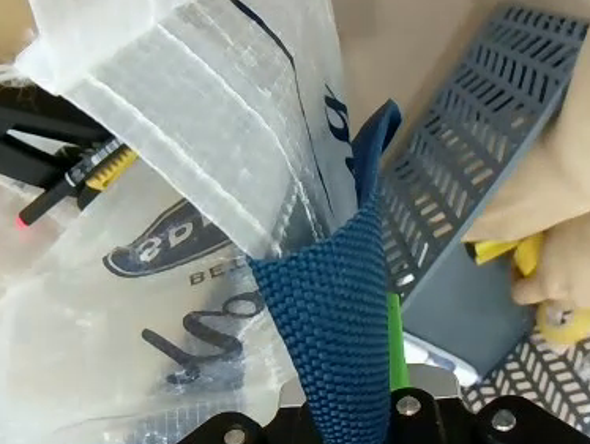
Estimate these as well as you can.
Pixel (529, 18) has a depth from the camera of 296 millimetres.
A straight line from pixel (423, 428) to pixel (336, 372) would be 21 millimetres long.
The range from the camera to pixel (491, 3) is 338 millimetres.
The depth of pixel (368, 95) is 360 millimetres.
Pixel (423, 428) sits 92 millimetres from the camera.
From where the picture was taken, pixel (8, 142) is about 284 millimetres away.
